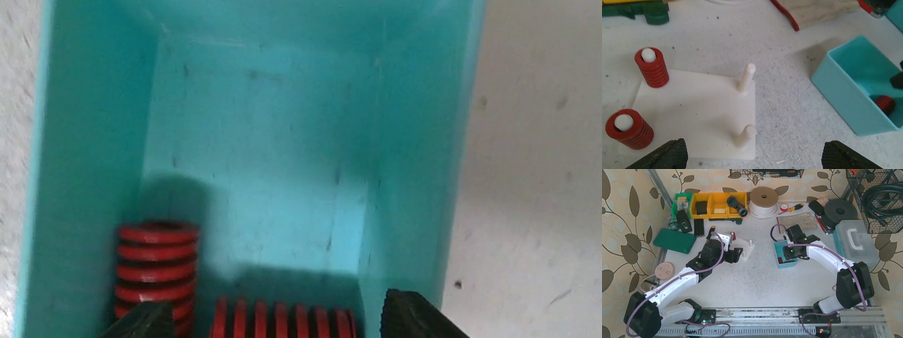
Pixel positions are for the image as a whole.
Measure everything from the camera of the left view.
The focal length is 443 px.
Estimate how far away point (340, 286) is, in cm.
17.7
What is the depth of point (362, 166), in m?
0.175
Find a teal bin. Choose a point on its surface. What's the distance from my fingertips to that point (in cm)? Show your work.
Where the fingertips would meet: pixel (271, 317), depth ~ 9.6 cm
Teal bin: pixel (260, 120), depth ~ 17.5 cm
Forward = object depth - fingertip depth = 17.5 - 9.6 = 7.9 cm
Right of the fingertips ~ -0.3 cm
Down from the fingertips ~ -5.0 cm
Straight-line distance = sqrt(forward**2 + right**2 + down**2) = sqrt(7.9**2 + (-0.3)**2 + (-5.0)**2) = 9.4 cm
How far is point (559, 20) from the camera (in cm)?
17.4
